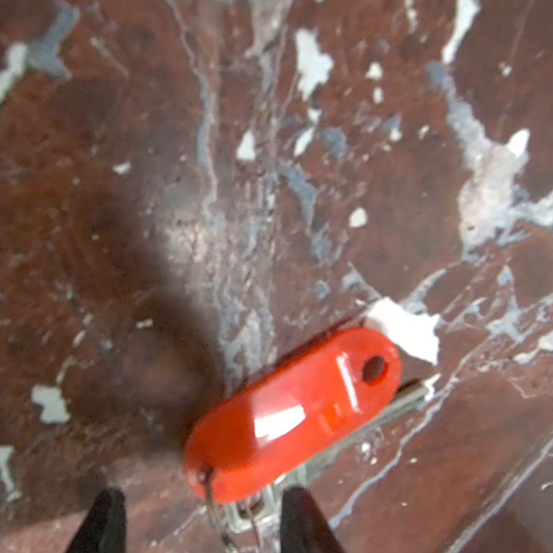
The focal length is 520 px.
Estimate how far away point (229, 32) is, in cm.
7.5
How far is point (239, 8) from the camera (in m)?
0.074
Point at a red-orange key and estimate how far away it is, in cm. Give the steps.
Location: (295, 412)
Edge pixels: (187, 479), (396, 350)
Span in pixels = √((396 − 187)² + (479 − 350)²) = 246 px
Actual span ≈ 5.0 cm
Distance from the camera = focal length × actual span / span in pixels = 520 × 5.0 / 246 = 10.6 cm
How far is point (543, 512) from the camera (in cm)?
17.2
